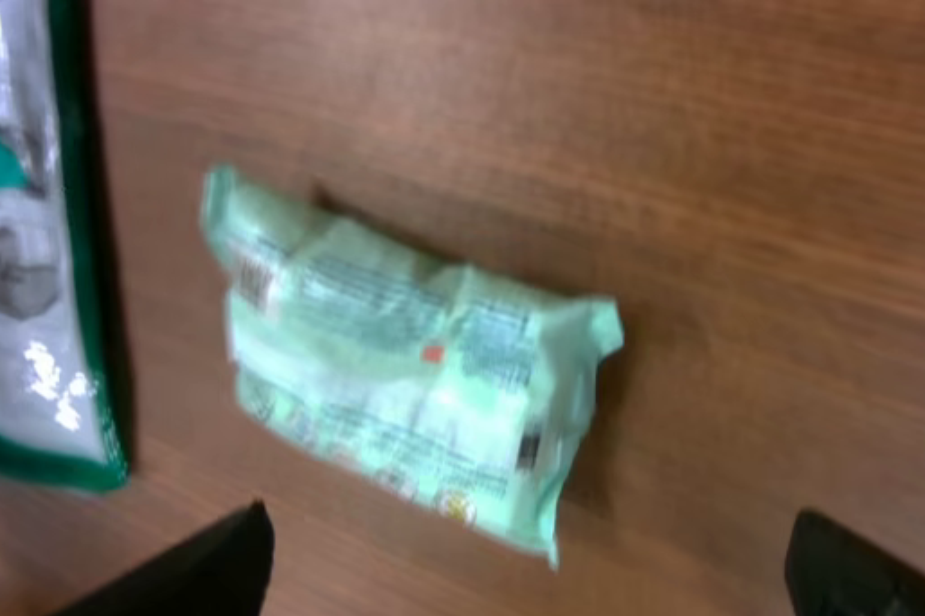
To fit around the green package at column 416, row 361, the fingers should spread 66 mm.
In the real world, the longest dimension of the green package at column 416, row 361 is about 107 mm.
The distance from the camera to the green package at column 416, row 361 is 152 mm.
